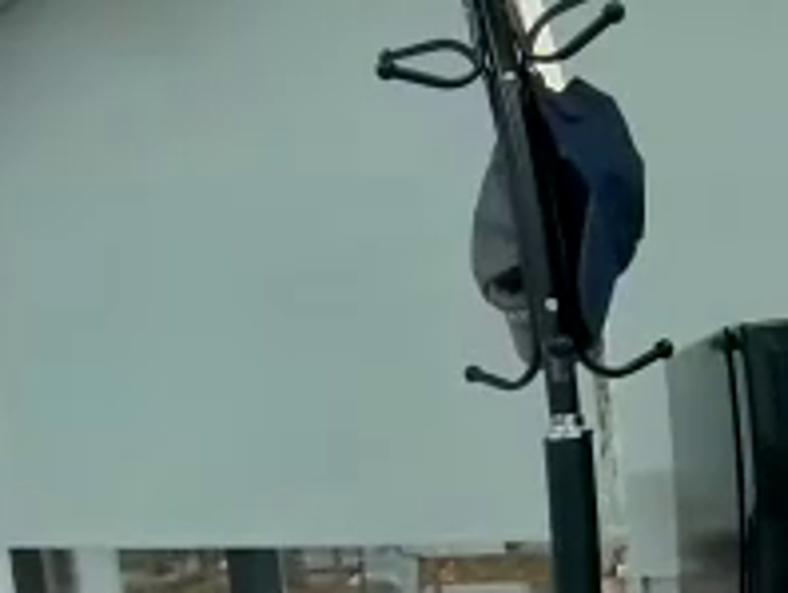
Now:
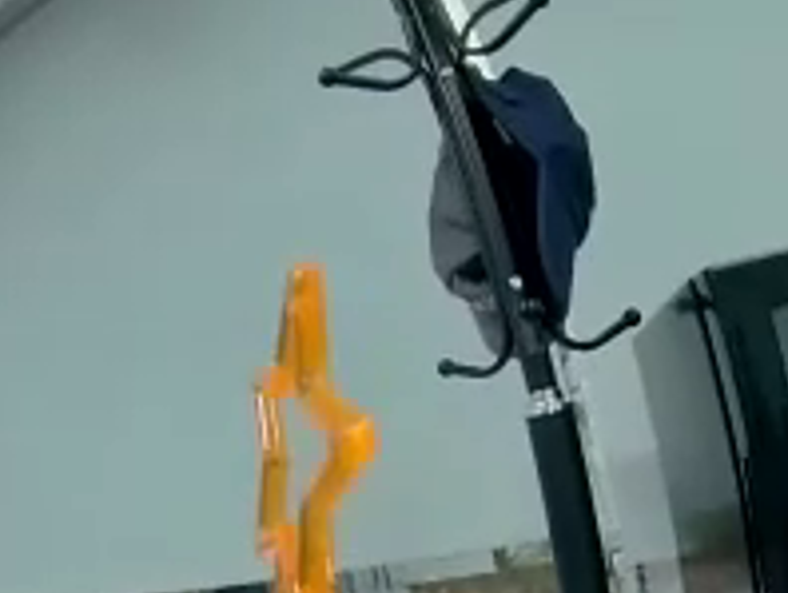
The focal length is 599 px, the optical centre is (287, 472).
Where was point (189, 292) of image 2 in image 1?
[227, 253]
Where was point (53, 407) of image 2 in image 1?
[83, 354]
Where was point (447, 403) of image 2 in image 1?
[472, 399]
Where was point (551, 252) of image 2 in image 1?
[590, 282]
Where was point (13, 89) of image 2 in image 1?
[67, 28]
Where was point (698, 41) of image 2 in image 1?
[772, 58]
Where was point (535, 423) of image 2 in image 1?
[552, 446]
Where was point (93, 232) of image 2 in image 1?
[136, 182]
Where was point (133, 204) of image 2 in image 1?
[179, 158]
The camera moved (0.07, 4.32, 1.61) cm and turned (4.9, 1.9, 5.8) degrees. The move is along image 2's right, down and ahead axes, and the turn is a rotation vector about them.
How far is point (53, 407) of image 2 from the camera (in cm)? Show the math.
In image 1: (83, 354)
Lens distortion: too large to triangulate
Depth ≈ 148.3 cm
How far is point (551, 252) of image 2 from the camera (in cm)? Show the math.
In image 1: (590, 282)
Lens distortion: too large to triangulate
Depth ≈ 51.5 cm
